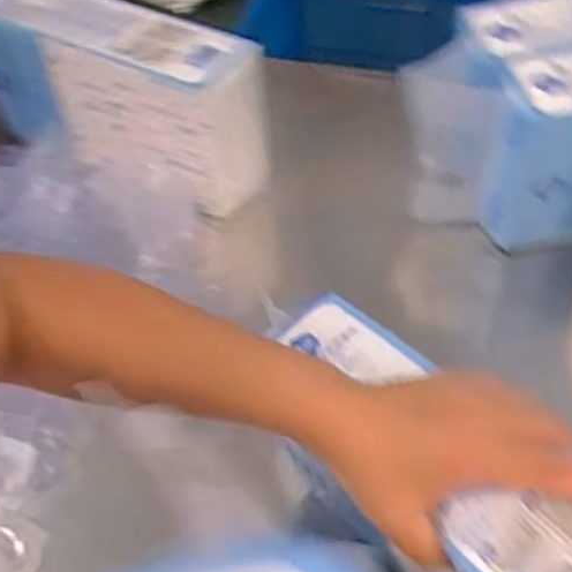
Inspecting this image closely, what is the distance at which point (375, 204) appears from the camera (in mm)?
816

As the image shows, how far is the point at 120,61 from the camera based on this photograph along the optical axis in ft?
2.430

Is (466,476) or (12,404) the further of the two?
(12,404)

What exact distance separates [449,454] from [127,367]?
0.561 ft

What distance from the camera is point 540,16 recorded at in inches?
29.86

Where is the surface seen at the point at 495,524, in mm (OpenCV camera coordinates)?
(103, 118, 404)

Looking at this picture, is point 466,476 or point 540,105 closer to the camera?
point 466,476

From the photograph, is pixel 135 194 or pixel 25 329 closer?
pixel 25 329

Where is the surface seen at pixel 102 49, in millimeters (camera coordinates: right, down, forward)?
(-168, -216, 760)

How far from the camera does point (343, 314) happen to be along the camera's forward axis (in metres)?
0.539

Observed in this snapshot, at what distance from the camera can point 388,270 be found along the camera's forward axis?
2.868 feet

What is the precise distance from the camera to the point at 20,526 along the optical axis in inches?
24.24

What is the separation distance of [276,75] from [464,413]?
62.9 cm

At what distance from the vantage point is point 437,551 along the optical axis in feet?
1.392

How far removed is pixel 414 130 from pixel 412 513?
1.339 feet

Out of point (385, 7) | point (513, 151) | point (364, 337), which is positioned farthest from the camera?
point (385, 7)

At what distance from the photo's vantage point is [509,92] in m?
0.684

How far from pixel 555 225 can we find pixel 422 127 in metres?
0.165

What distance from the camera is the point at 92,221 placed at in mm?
790

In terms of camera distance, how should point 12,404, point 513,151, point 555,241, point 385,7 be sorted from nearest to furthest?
point 12,404 → point 513,151 → point 555,241 → point 385,7

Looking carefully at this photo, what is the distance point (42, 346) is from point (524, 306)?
23.07 inches

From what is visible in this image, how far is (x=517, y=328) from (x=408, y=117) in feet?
0.981

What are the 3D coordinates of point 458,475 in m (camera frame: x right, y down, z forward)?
(0.086, 0.095, 0.410)
